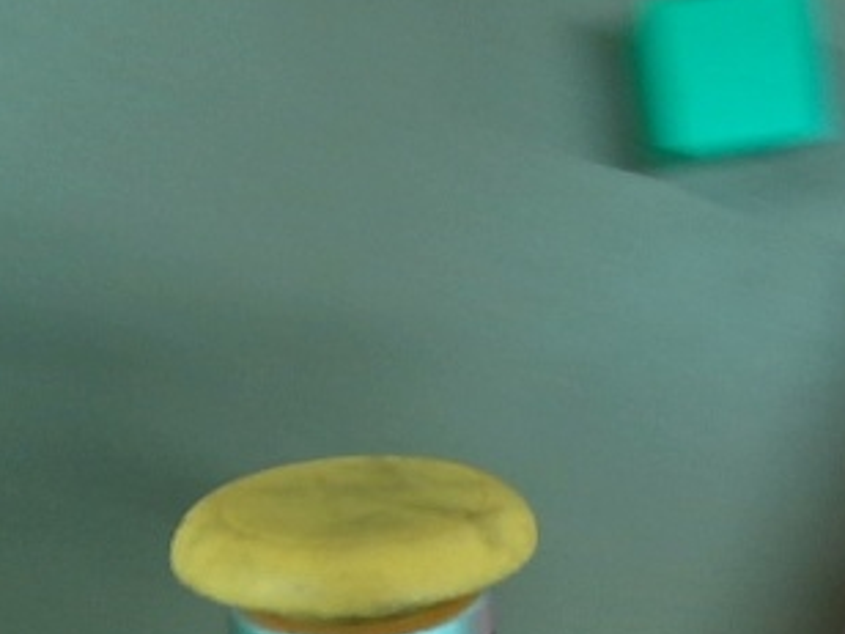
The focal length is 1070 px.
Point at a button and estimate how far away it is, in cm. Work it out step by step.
Position in the image: (360, 574)
Opposite edges: (171, 543), (536, 543)
Apparent size = 536 − 171 = 365 px
True size ≈ 3.9 cm
Depth = focal length × true size / apparent size = 1070 × 3.9 / 365 = 11.4 cm
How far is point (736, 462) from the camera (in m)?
0.390
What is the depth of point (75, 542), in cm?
39.5
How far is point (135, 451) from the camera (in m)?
0.390
